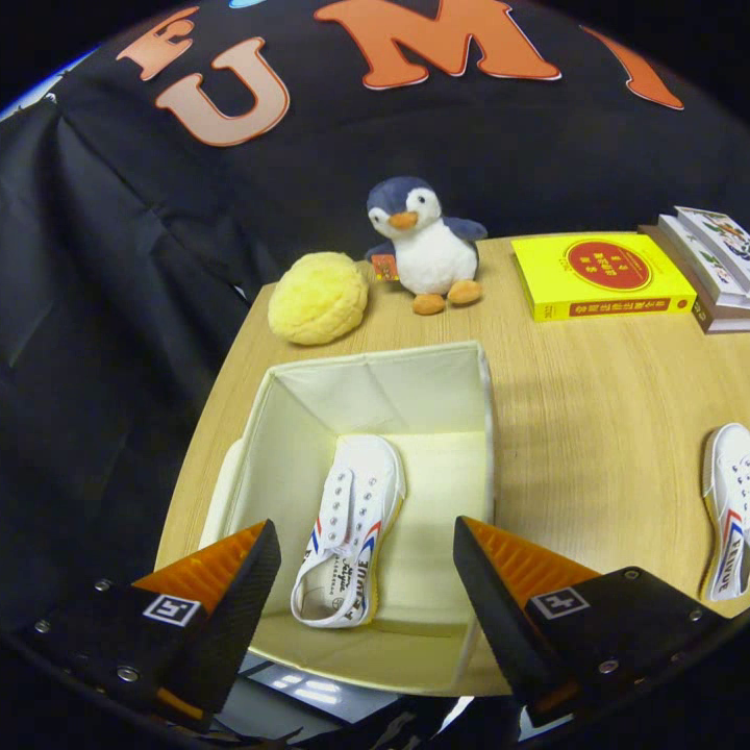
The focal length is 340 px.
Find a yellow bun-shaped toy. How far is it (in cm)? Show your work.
Location: (316, 305)
Opposite edges: (271, 298), (366, 298)
Span in pixels = 366 - 271 = 95 px
Actual span ≈ 14.2 cm
Distance = focal length * actual span / span in pixels = 340 * 14.2 / 95 = 50.8 cm
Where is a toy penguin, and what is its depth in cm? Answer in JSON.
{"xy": [431, 238], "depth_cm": 41.6}
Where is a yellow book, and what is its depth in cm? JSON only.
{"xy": [594, 272], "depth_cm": 38.1}
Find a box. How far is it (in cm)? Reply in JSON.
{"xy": [408, 394], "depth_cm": 30.5}
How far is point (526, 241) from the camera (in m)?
0.469
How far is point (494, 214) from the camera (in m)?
0.570
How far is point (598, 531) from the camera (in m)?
0.239
